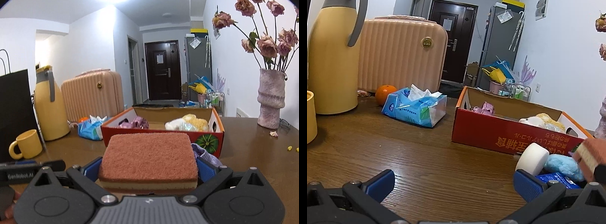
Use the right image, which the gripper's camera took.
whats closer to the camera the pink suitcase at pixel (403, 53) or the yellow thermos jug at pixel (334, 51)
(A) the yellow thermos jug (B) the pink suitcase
A
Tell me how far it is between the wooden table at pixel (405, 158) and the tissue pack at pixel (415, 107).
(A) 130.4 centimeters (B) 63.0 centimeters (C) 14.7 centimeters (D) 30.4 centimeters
C
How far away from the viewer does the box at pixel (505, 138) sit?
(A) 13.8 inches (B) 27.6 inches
A
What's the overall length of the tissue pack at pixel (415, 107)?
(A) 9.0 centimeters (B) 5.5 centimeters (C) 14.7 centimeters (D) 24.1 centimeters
C
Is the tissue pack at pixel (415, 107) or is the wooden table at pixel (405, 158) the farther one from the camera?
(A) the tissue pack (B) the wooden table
A
